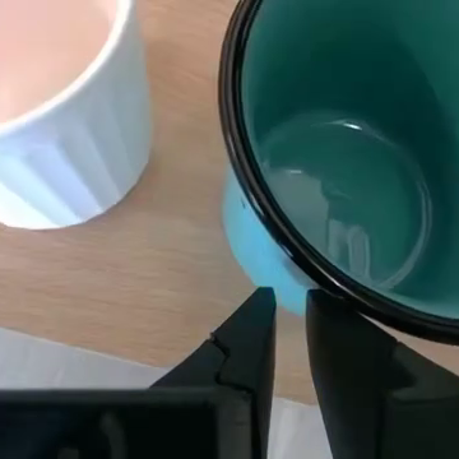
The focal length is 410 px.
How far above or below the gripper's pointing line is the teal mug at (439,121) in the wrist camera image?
42 millimeters up
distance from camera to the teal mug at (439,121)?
155 millimeters
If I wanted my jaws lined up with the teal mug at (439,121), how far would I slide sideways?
59 millimeters to the right
